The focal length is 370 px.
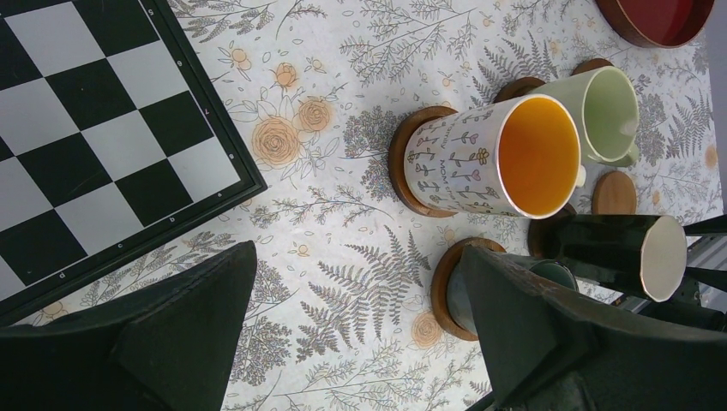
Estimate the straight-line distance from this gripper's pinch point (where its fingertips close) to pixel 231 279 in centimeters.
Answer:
5.0

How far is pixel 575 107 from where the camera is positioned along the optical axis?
32.3cm

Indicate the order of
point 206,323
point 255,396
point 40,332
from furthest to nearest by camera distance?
point 255,396, point 206,323, point 40,332

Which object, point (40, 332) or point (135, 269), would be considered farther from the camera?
point (135, 269)

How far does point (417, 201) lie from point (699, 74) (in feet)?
1.91

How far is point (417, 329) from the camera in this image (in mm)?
373

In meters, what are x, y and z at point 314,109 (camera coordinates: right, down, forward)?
(-0.044, -0.086, 0.316)

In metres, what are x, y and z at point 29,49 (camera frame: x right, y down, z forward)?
(-0.199, -0.095, 0.216)

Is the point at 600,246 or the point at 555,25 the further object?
the point at 555,25

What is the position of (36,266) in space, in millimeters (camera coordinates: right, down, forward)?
(-201, 35, 223)

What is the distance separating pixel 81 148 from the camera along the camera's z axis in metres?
0.23

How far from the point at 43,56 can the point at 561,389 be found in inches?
11.96

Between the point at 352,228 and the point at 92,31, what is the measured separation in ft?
0.76

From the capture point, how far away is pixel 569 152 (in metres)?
0.28

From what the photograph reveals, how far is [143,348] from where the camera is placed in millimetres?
73

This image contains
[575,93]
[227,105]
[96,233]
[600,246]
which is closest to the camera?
[96,233]

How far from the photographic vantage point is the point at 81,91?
0.23 metres

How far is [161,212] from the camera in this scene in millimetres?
251

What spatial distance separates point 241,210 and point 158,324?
22.3cm

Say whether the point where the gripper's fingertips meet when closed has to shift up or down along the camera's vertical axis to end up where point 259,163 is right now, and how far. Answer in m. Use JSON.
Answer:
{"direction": "up", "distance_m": 0.056}

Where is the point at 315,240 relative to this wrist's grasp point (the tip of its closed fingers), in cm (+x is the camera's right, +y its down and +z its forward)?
(-4.1, 0.8, 17.3)

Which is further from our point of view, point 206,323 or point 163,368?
point 206,323

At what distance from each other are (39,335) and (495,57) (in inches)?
17.24

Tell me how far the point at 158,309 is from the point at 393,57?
321 millimetres

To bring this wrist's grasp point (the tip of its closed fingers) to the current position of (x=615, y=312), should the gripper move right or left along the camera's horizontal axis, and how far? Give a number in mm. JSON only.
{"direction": "right", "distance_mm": 58}

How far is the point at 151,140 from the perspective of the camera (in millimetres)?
246

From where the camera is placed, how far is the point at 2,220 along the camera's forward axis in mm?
215
